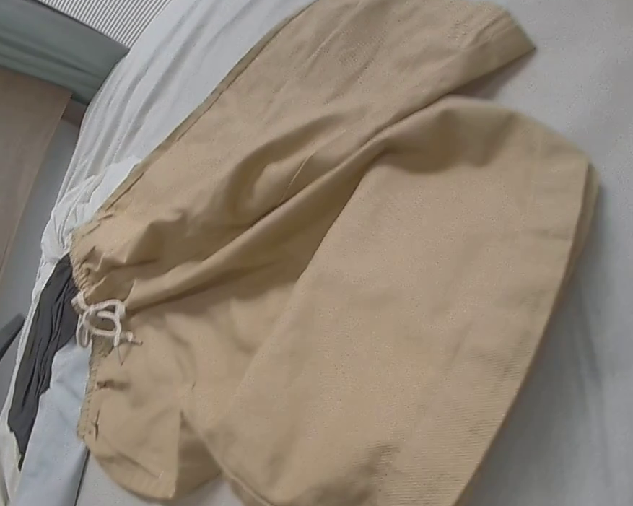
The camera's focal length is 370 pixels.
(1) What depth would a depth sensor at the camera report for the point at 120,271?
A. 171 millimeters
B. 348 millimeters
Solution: B
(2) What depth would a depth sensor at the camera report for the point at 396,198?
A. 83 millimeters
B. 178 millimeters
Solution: B
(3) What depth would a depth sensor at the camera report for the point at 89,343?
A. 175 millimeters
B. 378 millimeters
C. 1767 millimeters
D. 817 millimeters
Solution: B
